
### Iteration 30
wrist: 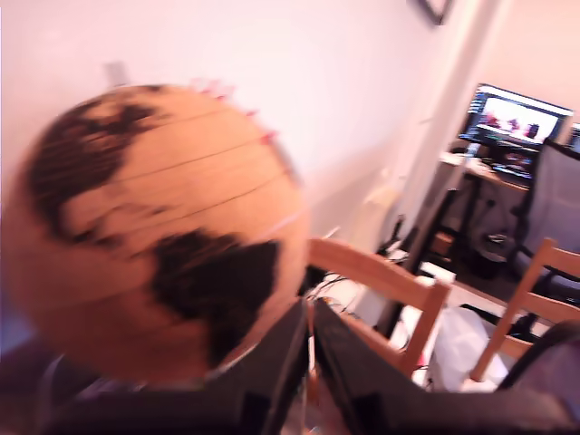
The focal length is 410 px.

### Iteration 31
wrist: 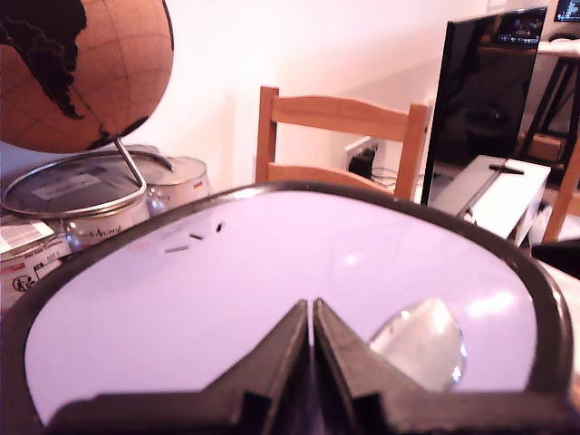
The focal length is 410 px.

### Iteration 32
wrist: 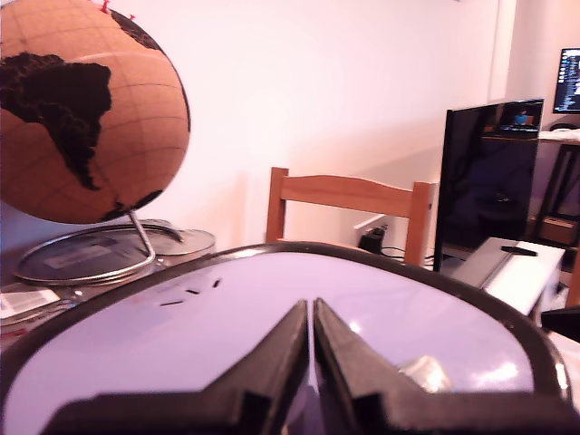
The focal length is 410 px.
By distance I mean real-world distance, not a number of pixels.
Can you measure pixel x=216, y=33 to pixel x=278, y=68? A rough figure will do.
About 0.19 m, straight-line.
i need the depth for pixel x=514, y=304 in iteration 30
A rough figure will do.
1.10 m from the camera.
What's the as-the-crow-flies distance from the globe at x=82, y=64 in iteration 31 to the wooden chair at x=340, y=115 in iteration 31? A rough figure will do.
Best guess: 0.48 m.
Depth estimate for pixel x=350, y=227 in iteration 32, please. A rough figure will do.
1.31 m.
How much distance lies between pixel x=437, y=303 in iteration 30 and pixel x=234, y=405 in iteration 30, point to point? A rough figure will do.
Close to 0.71 m.
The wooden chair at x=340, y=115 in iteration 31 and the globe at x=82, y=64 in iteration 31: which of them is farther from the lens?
Looks like the wooden chair.
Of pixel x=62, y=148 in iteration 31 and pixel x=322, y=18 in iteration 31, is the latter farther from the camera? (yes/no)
Yes
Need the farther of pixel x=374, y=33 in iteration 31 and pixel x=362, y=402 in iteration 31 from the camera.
I think pixel x=374, y=33 in iteration 31.
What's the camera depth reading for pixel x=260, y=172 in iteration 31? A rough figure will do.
The camera is 0.87 m from pixel x=260, y=172 in iteration 31.
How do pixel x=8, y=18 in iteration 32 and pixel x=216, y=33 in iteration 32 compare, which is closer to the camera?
Pixel x=8, y=18 in iteration 32, I think.
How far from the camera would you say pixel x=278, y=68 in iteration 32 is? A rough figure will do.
Roughly 0.96 m from the viewpoint.
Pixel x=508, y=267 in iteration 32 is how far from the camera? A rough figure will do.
About 1.60 m from the camera.
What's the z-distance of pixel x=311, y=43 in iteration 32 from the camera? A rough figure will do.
About 1.02 m.
